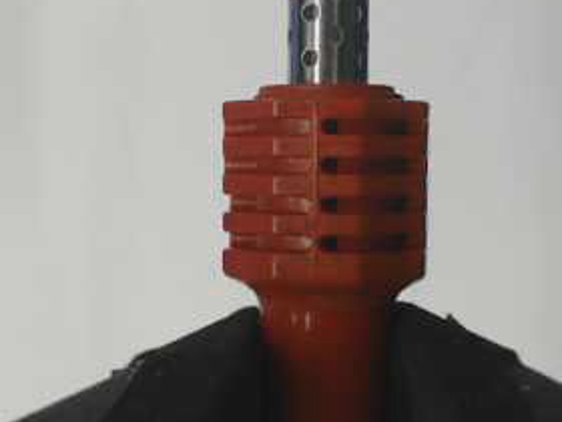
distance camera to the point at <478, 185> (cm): 30
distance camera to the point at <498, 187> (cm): 31
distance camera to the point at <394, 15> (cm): 30
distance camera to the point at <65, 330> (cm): 31
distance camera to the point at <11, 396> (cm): 31
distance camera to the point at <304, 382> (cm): 15
